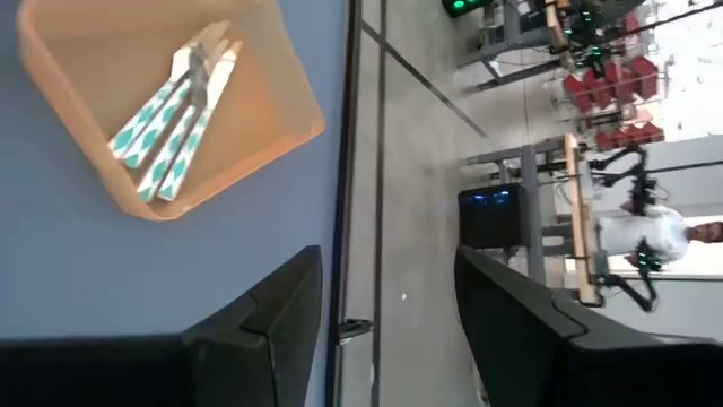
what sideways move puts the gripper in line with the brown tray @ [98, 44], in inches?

Something like 9.9 in left.

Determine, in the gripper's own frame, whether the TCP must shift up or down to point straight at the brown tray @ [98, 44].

The gripper should go up.

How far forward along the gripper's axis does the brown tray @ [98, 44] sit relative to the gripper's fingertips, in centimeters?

That'd be 26.9 cm.

